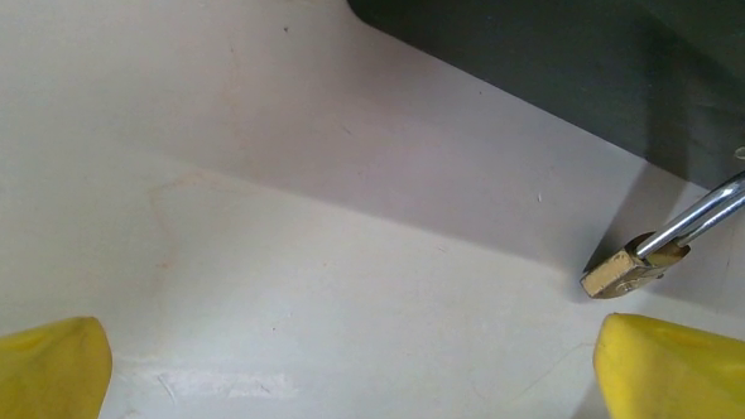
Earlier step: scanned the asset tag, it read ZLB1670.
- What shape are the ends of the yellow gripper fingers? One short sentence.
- They're blunt and rounded at the corners.
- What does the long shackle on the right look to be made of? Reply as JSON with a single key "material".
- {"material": "metal"}
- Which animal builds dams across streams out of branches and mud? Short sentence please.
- Beavers build dams from branches and mud.
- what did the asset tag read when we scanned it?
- It read ZLB1670.
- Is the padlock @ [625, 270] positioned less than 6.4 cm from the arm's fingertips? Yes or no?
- No.
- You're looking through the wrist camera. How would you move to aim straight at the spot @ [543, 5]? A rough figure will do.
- 4 cm right and 6 cm up.
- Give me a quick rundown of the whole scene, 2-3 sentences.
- A pale, scuffed surface fills most of the view, with a large dark object at the top right casting a shadow across it. A brass-coloured padlock with a shiny shackle is at the right edge. Two yellow gripper fingers poke in at the bottom corners.
